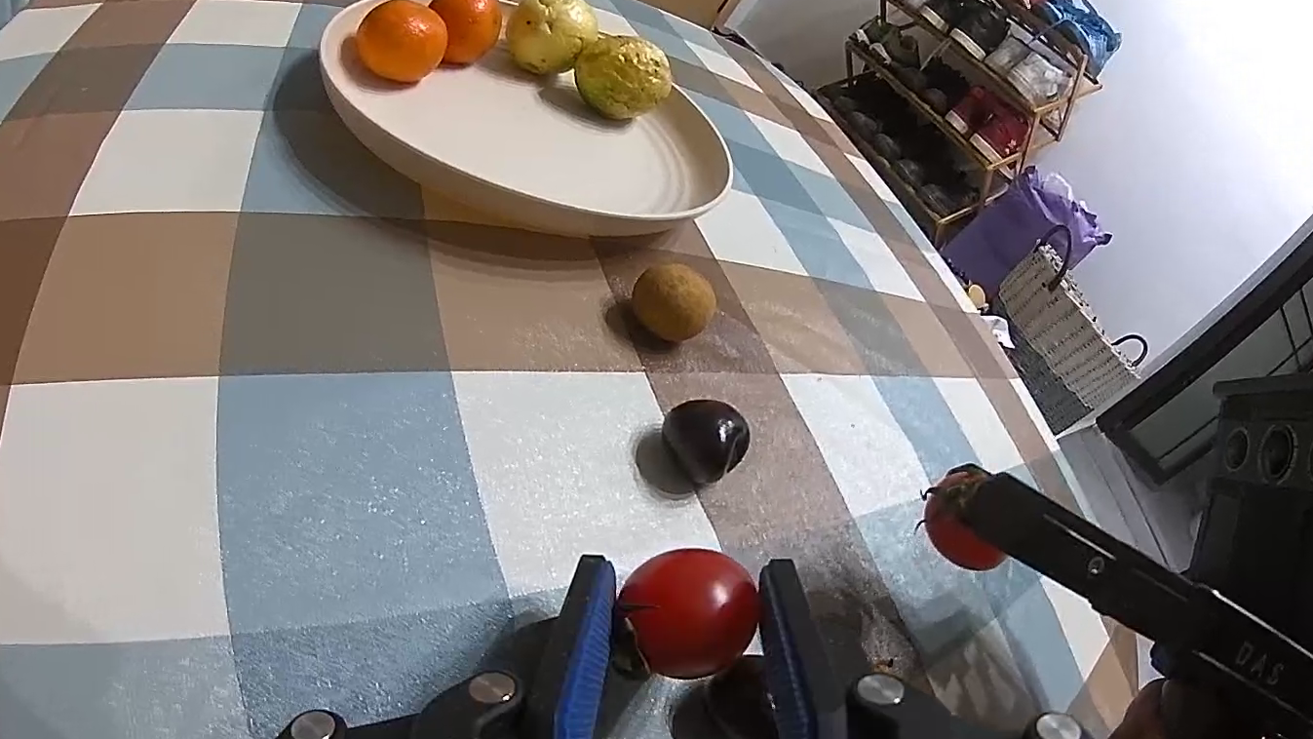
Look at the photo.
- If you rotated this photo by 180 degrees, would the red tomato at column 688, row 602 be the lower of the two, compared with the small brownish-yellow fruit at column 672, row 298?
= no
- When rendering a z-buffer whose values increase with distance from the camera, which has the larger value, the red tomato at column 688, row 602 or the small brownish-yellow fruit at column 672, row 298?
= the small brownish-yellow fruit
- Which of the red tomato at column 688, row 602 or the small brownish-yellow fruit at column 672, row 298 would a ball rolled straight from the camera at constant speed hit first, if aimed at each in turn?
= the red tomato
